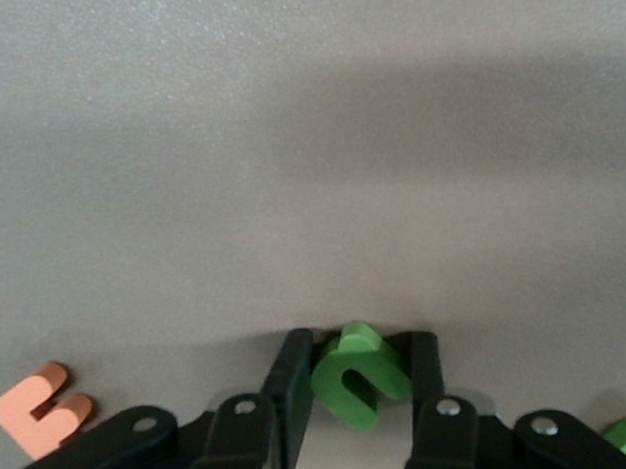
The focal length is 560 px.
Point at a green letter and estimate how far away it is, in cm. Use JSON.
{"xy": [359, 373], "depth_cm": 16.0}
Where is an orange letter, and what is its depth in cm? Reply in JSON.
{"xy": [42, 411], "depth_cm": 15.7}
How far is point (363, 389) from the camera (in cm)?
15.8
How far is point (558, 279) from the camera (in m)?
0.153
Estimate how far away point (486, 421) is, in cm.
12.3
